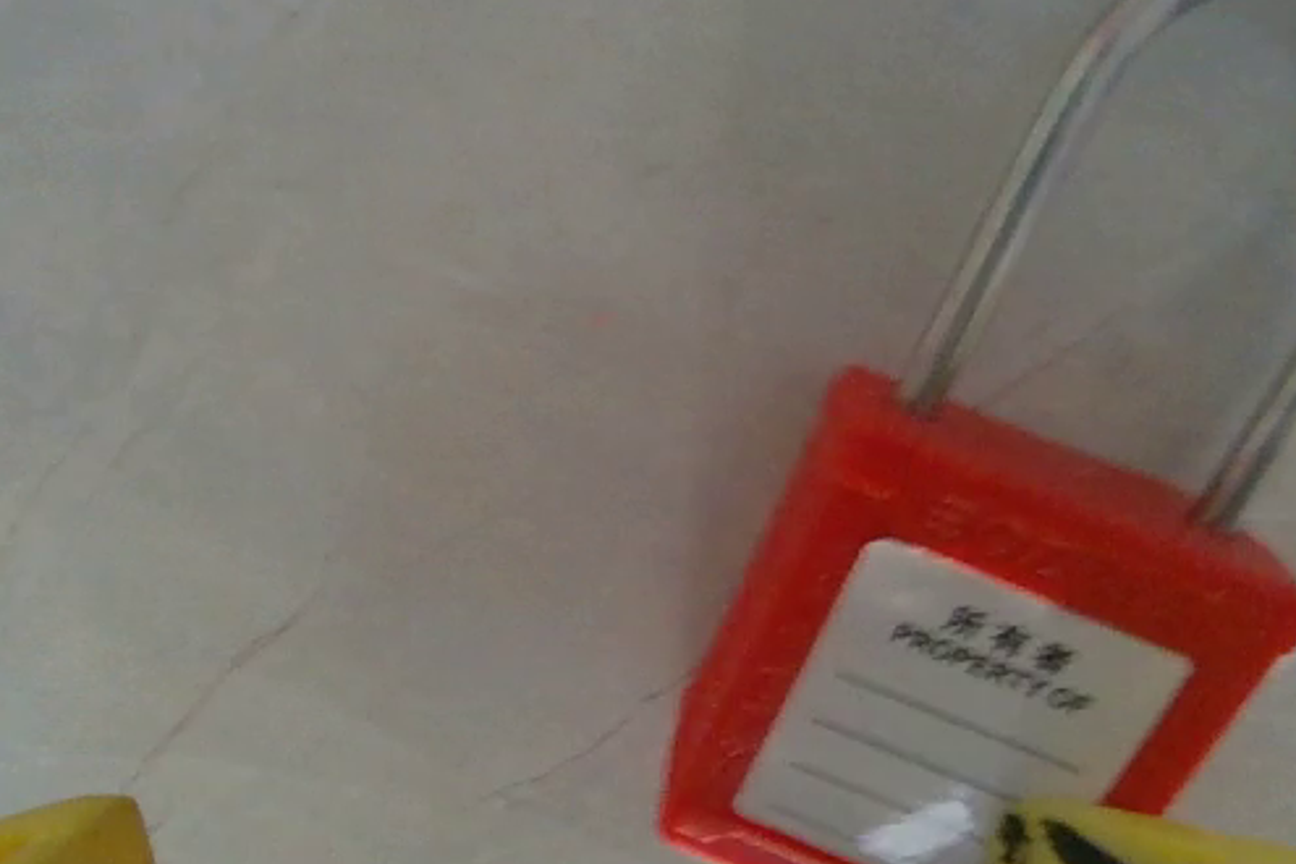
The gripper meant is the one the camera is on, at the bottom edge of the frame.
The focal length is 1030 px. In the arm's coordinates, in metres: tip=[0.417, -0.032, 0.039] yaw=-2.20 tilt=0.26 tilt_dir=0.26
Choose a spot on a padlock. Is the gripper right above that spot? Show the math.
Padlock: pixel (985, 616)
Going straight down, the gripper lands at: (623, 711)
Error right in the image ~ 0.032 m
Error up in the image ~ 0.024 m
Image right, in the arm's axes = (cos(yaw), sin(yaw)) = (cos(-2.20), sin(-2.20)) = (-0.589, -0.808)
Image up, in the arm's axes = (-sin(yaw), cos(yaw)) = (0.808, -0.589)
Move = error right * image right + error up * image up = 0.032 * (-0.589, -0.808) + 0.024 * (0.808, -0.589) = (0.001, -0.040) m
New position = tip + move = (0.417, -0.032) + (0.001, -0.040) = (0.418, -0.072) m
Distance to move = sqrt(0.001**2 + (-0.040)**2) = 0.040 m
Lined up (within 0.02 m)? 0.040 >= 0.02, so no
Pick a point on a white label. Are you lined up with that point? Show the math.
White label: pixel (951, 695)
Going straight down, the gripper lands at: (623, 711)
Error right in the image ~ 0.030 m
Error up in the image ~ 0.016 m
Image right, in the arm's axes = (cos(yaw), sin(yaw)) = (cos(-2.20), sin(-2.20)) = (-0.589, -0.808)
Image up, in the arm's axes = (-sin(yaw), cos(yaw)) = (0.808, -0.589)
Move = error right * image right + error up * image up = 0.030 * (-0.589, -0.808) + 0.016 * (0.808, -0.589) = (-0.005, -0.034) m
New position = tip + move = (0.417, -0.032) + (-0.005, -0.034) = (0.412, -0.066) m
Distance to move = sqrt((-0.005)**2 + (-0.034)**2) = 0.034 m
Lined up (within 0.02 m)? 0.034 >= 0.02, so no
